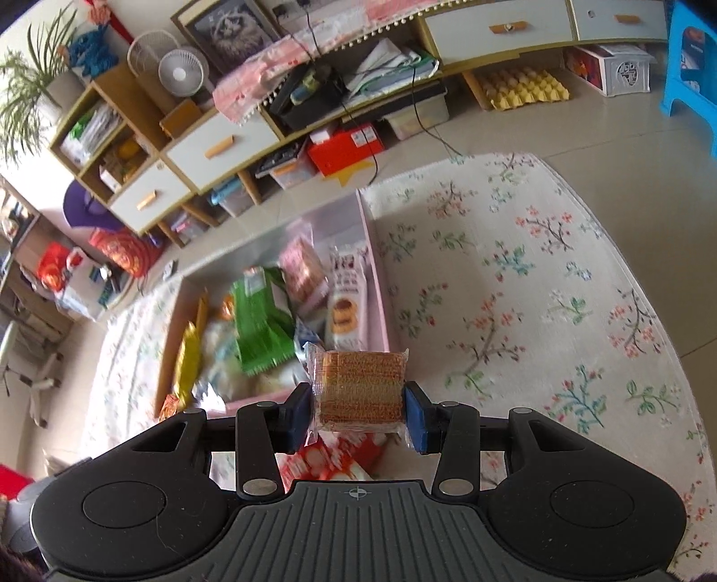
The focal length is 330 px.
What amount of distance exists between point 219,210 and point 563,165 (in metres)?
1.20

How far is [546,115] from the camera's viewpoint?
779 mm

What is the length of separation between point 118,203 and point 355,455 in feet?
4.42

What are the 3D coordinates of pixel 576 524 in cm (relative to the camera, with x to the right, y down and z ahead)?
(3.8, 3.7, 4.0)

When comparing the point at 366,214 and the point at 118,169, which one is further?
the point at 118,169

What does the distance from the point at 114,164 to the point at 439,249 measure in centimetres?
133.2

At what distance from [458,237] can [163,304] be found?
1.433 feet

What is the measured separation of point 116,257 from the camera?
128.3cm

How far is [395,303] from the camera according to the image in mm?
286

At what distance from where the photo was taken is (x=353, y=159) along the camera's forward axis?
100.9 cm

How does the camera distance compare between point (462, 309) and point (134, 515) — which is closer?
point (134, 515)

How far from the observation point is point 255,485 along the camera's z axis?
0.06m

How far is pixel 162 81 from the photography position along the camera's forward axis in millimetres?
784

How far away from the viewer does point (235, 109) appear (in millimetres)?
813

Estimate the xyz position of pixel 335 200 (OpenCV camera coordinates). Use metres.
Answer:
(-0.024, -0.111, 0.329)

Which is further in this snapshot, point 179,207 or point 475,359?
point 179,207

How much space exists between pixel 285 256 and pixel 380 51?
2.698ft

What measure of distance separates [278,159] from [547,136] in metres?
0.84

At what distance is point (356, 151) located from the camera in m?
0.98

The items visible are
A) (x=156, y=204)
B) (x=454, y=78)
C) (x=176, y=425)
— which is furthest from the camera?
(x=156, y=204)

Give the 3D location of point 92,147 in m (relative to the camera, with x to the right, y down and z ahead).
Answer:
(-0.943, -0.574, 0.797)

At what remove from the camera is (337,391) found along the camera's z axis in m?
0.13

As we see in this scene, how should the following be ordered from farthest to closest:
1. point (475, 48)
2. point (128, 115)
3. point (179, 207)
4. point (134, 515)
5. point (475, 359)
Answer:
point (179, 207) → point (128, 115) → point (475, 48) → point (475, 359) → point (134, 515)
